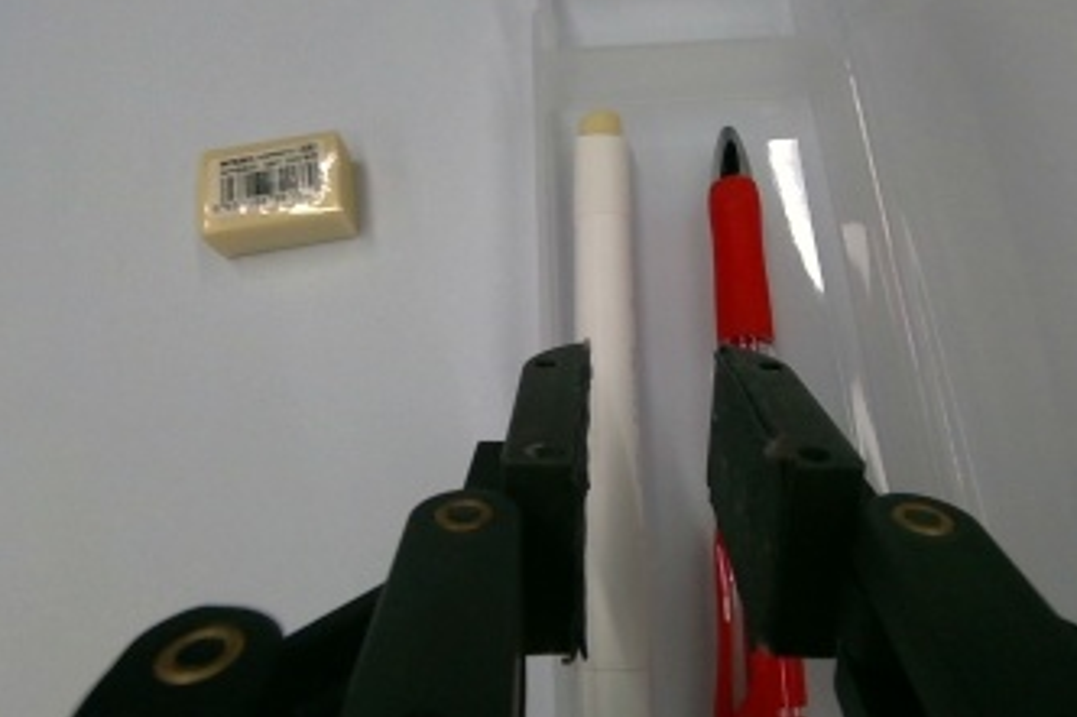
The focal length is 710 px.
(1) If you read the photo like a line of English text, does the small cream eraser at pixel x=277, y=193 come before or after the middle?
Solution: before
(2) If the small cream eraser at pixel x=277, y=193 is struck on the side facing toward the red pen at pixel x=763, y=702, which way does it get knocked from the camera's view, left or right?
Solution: left
